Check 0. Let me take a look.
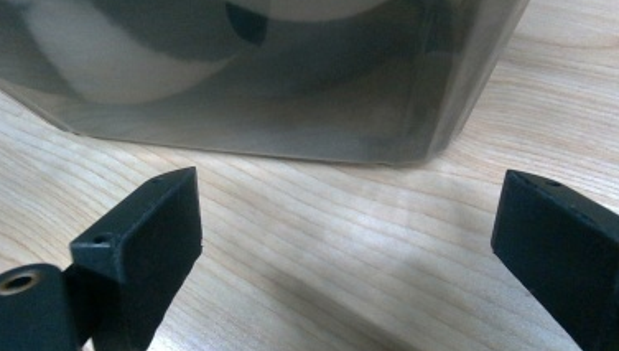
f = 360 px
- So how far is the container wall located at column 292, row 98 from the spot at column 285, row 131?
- 2.1 cm
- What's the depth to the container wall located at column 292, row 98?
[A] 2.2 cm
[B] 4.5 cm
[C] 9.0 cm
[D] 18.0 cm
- C
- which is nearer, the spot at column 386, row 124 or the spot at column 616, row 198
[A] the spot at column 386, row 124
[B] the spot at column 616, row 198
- A
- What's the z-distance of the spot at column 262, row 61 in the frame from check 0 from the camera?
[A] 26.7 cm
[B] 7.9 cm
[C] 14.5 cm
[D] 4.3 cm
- B
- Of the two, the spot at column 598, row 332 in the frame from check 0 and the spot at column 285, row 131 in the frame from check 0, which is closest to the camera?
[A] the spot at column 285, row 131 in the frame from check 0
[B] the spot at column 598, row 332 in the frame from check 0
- B
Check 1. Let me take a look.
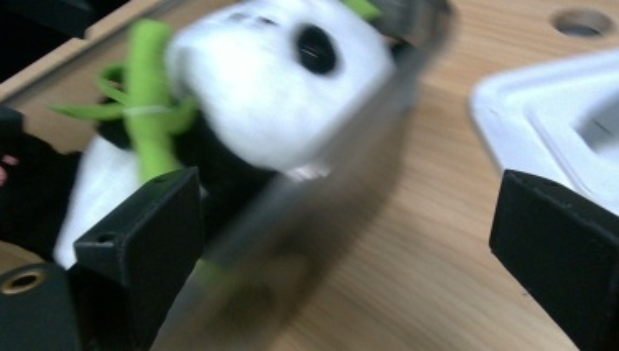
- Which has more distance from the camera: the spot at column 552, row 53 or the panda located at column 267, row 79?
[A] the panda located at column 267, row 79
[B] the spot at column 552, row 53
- B
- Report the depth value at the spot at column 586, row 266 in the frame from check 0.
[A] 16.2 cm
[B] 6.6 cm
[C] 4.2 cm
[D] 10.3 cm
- B
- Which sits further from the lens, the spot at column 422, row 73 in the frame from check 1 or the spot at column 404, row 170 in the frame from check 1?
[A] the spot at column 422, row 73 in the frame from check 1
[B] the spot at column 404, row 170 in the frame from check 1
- B
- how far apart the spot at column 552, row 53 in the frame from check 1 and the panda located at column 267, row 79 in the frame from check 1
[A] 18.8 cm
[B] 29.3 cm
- B
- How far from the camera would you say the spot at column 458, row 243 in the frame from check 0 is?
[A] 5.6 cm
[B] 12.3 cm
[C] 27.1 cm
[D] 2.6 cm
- B
